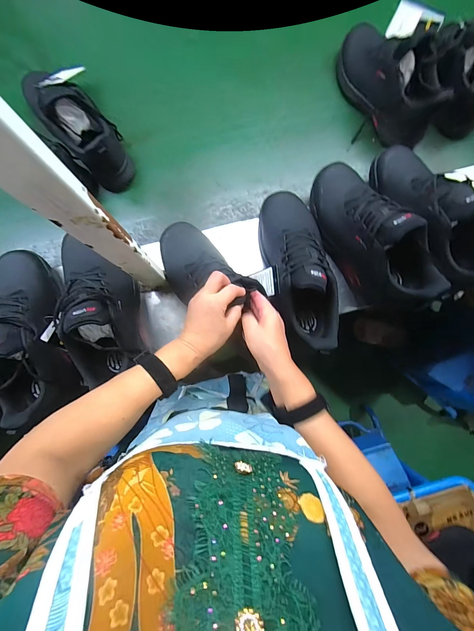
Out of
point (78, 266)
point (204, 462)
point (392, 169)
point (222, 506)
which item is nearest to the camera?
point (222, 506)

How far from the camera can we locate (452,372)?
1042 millimetres

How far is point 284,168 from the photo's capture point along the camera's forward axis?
61.9cm

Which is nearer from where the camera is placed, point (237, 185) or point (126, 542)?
point (126, 542)

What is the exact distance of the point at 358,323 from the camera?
1224 millimetres

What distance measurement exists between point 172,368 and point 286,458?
176mm

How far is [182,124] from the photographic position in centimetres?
62.6

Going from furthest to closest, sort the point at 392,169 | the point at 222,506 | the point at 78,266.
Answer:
the point at 392,169, the point at 78,266, the point at 222,506

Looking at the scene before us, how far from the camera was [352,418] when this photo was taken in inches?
46.69

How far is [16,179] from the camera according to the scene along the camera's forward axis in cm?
18.5

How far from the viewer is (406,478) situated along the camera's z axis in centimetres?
93.4

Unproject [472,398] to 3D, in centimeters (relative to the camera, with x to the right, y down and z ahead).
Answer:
(80.0, 28.3, 94.9)

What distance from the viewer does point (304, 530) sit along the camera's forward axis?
17.2 cm

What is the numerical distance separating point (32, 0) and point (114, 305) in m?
0.81

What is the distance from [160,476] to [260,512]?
2.69 inches

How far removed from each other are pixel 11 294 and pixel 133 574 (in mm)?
490

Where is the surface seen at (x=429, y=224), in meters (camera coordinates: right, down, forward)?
(0.323, -0.153, 0.468)

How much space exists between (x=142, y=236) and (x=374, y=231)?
1.473 feet

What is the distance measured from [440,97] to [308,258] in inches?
15.69

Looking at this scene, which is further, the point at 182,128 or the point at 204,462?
the point at 182,128

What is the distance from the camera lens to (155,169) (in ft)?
2.00

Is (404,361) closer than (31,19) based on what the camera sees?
No

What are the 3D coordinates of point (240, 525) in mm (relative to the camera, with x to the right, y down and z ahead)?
(2, 126, 168)
